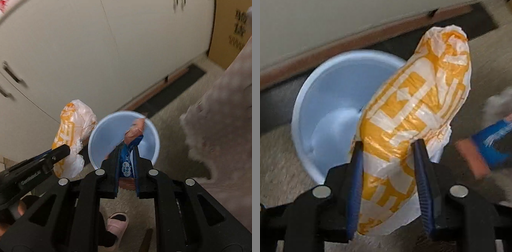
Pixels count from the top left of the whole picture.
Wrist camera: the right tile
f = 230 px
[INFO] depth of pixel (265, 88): 57 cm
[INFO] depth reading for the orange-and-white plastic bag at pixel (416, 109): 12 cm
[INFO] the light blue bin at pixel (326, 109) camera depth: 52 cm
